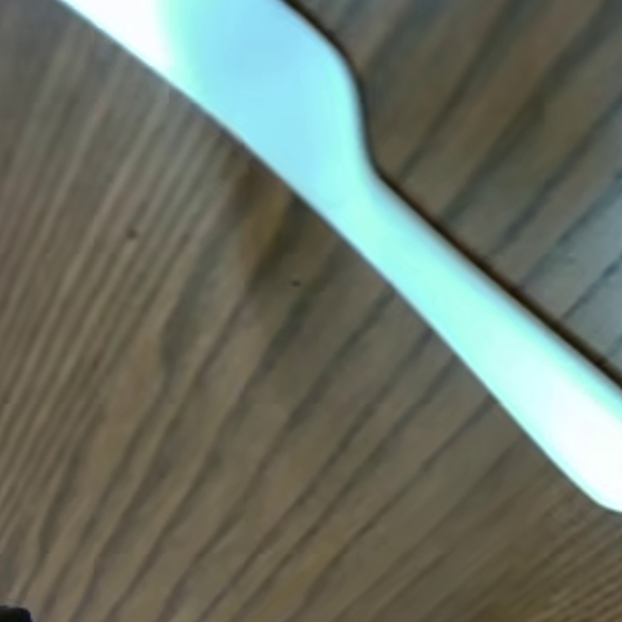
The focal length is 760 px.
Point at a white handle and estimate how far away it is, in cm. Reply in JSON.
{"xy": [585, 421], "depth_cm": 15.5}
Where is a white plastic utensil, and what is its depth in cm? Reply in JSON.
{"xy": [184, 8], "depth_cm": 11.6}
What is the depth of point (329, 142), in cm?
12.7
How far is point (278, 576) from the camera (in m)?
0.199
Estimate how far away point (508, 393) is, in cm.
15.3
